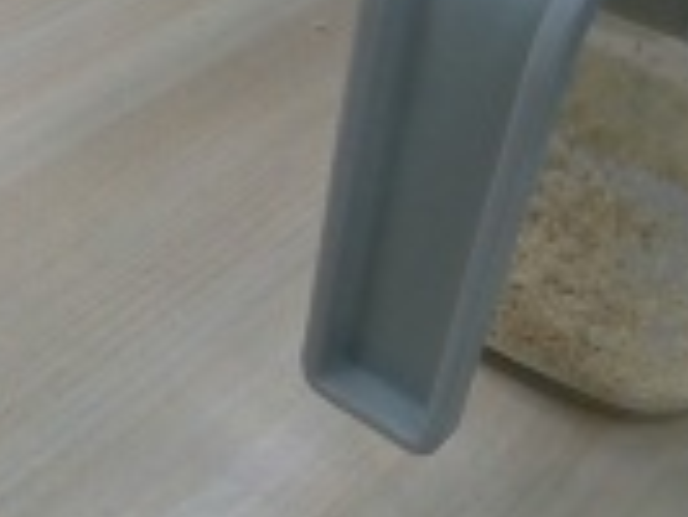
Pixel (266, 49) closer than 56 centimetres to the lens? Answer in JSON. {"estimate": true}
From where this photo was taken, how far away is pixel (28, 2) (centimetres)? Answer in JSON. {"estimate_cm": 25.5}
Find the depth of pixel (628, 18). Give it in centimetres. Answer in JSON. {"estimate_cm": 13.4}
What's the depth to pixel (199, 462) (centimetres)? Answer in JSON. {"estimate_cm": 17.2}
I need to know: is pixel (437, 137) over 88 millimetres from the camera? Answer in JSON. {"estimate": true}
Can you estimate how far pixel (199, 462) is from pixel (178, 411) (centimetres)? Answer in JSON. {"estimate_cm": 1.1}
